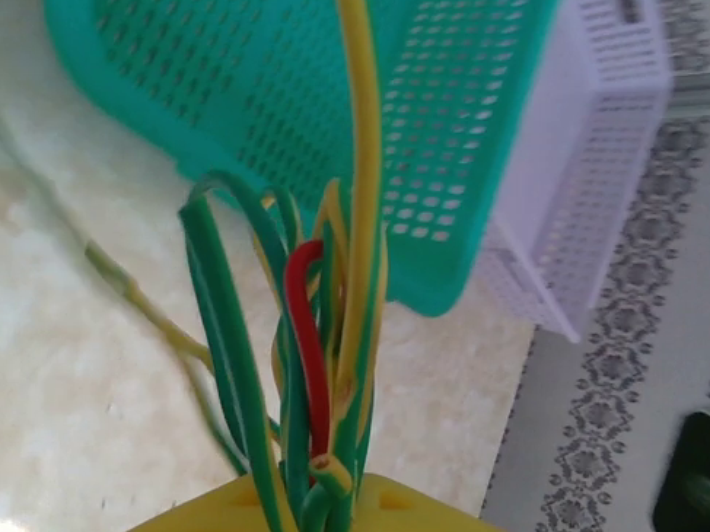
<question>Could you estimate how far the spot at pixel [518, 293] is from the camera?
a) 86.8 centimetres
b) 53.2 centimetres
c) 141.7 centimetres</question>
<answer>b</answer>
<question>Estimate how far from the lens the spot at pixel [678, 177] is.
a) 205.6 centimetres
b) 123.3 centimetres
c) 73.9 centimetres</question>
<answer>c</answer>
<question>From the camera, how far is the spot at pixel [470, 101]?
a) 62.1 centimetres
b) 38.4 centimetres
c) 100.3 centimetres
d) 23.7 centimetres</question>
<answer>b</answer>
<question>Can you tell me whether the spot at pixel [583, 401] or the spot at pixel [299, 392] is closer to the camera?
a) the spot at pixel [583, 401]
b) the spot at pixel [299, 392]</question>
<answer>b</answer>
